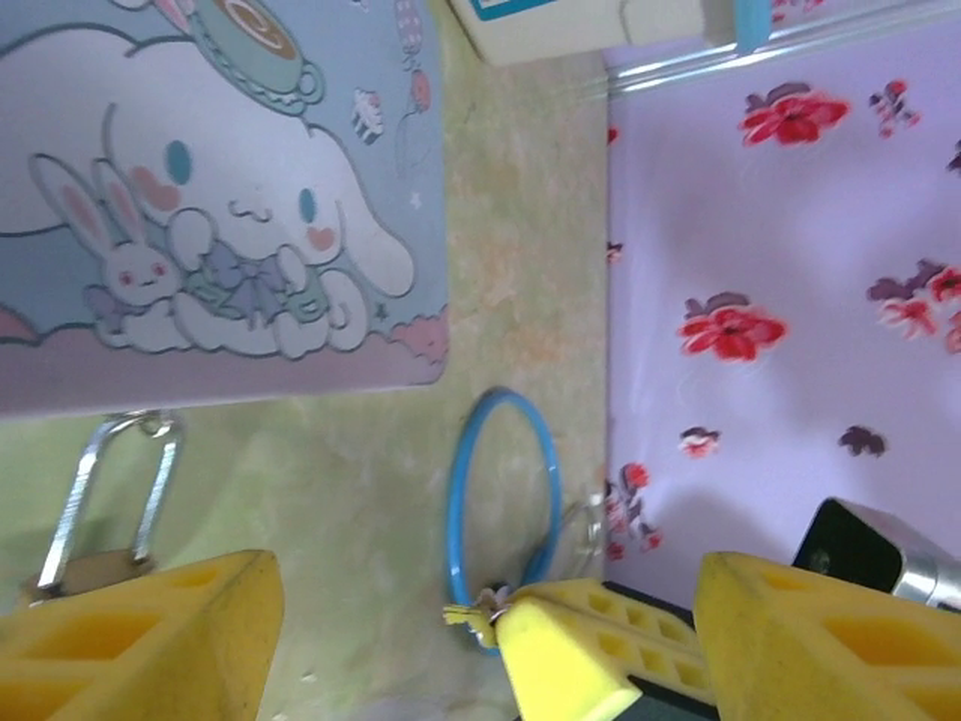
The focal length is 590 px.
**Question:** Still short of the padlock seen at [95, 568] after the jaws advance 0.01 m straight ahead?
**Answer:** Yes.

**Question:** As the gripper's camera sees it, which way, up or down, to aim at the padlock seen at [95, 568]? Answer in a sentence.
**Answer:** In my own camera frame, to point at the padlock seen at [95, 568] I have to go down.

**Question:** Compute the lateral displacement of the padlock seen at [95, 568] from the center of the fingertips. Answer in a sentence.
**Answer:** Taken left-right from the claw, the padlock seen at [95, 568] is located 0.099 m left.

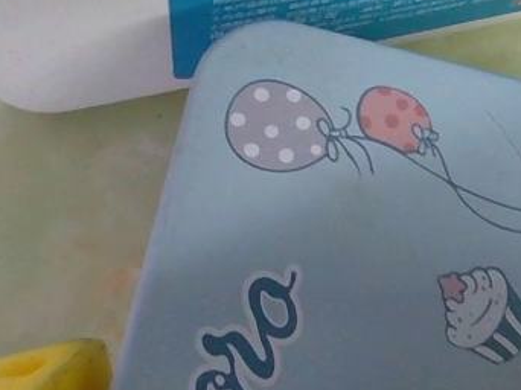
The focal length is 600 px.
**Question:** As the gripper's camera sees it, which way, up or down, to aim at the tin seen at [351, 238]? Answer in a sentence.
**Answer:** In my own camera frame, to point at the tin seen at [351, 238] I have to go up.

